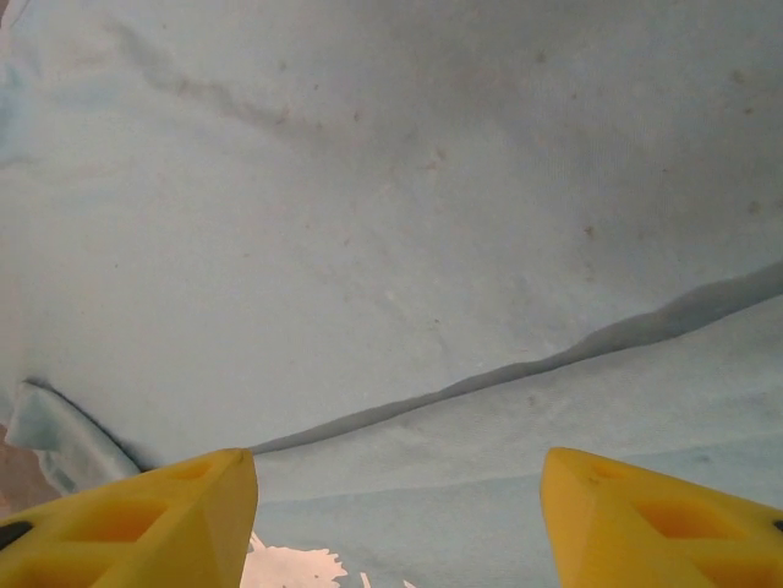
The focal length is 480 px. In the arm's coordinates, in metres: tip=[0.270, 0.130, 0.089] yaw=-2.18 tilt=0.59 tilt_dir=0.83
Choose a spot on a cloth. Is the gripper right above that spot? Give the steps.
Cloth: at (289, 217)
Going straight down, the gripper lands at: (527, 329)
Offset right in the picture ≈ -0.098 m
Offset up in the picture ≈ 0.024 m
Picture right, in the arm's axes = (cos(yaw), sin(yaw)) = (cos(-2.18), sin(-2.18)) = (-0.572, -0.820)
Picture up, in the arm's axes = (-sin(yaw), cos(yaw)) = (0.820, -0.572)
Move = offset right × picture right + offset up × picture up = -0.098 × (-0.572, -0.820) + 0.024 × (0.820, -0.572) = (0.076, 0.067) m
Target = tip + move = (0.270, 0.130) + (0.076, 0.067) = (0.346, 0.197) m
Distance to move = √(0.076² + 0.067²) = 0.101 m
Lined up (within 0.02 m)? 0.101 ≥ 0.02, so no
